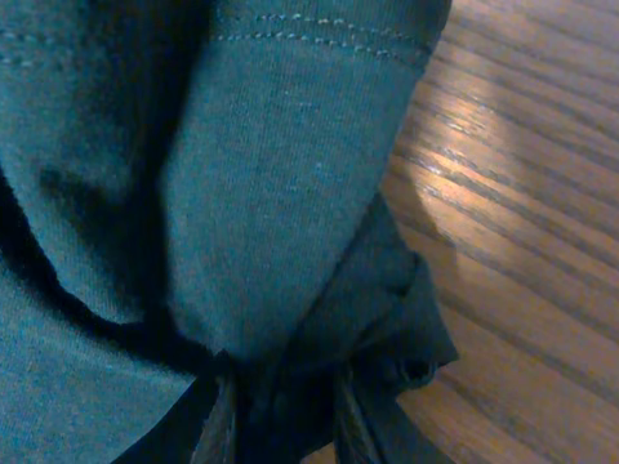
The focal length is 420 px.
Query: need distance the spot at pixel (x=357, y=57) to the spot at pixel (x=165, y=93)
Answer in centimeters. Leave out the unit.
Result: 4.4
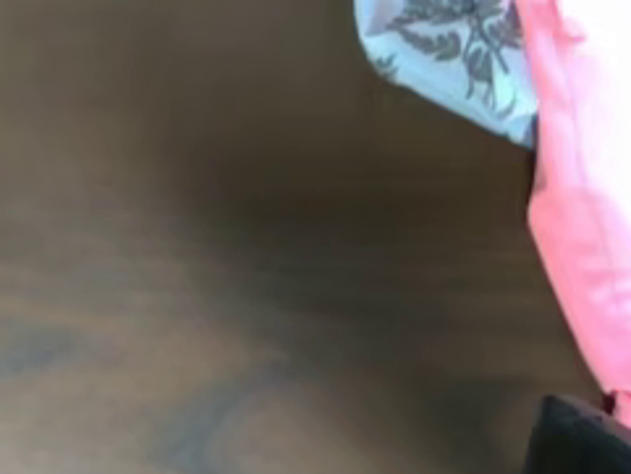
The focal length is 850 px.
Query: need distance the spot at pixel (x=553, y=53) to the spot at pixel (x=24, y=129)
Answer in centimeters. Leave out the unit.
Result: 19.9
